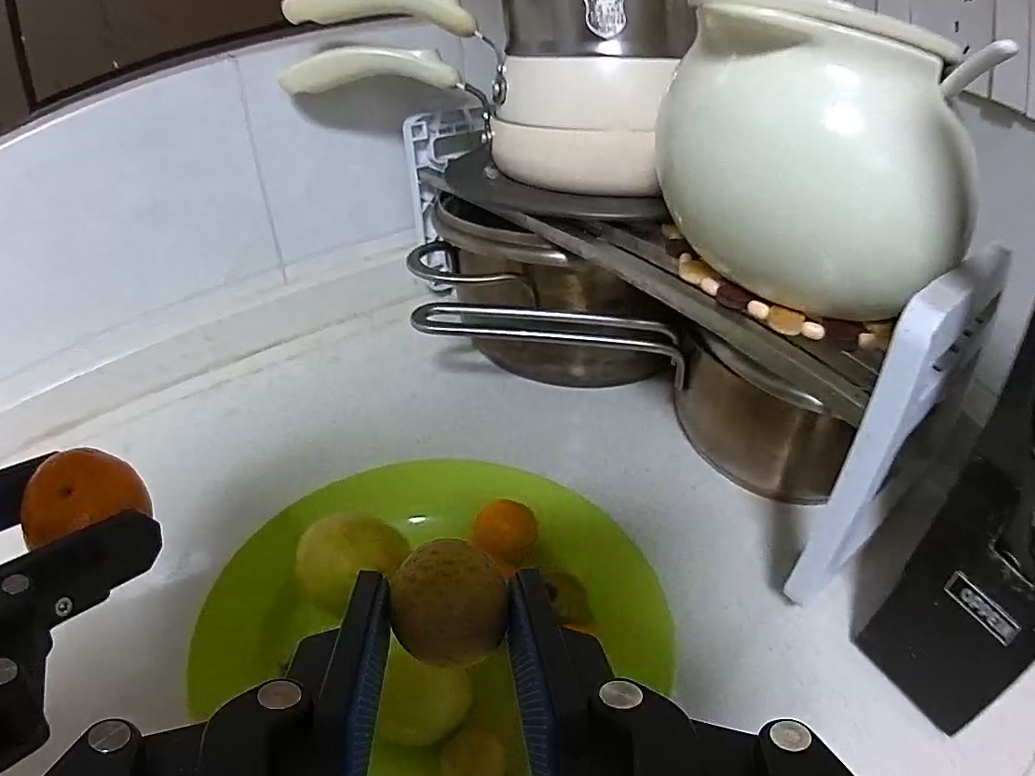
Packing a shelf left to right in the order shown in the photo, does the green fruit @ (337, 545) go in before or after the orange @ (78, 486)?
after
For someone standing across from the camera and looking straight back at it, is the orange @ (78, 486) to the right or left of the small brownish-yellow round fruit @ (446, 587)?
right
First claim: the green fruit @ (337, 545) is not nearer the camera than the orange @ (78, 486). Second claim: the orange @ (78, 486) is not nearer the camera than the green fruit @ (337, 545). Which is mistaken, the second claim or the first claim?
the second claim
Towing the orange @ (78, 486) and the green fruit @ (337, 545) away from the lens together, is the orange @ (78, 486) the trailing one?
yes
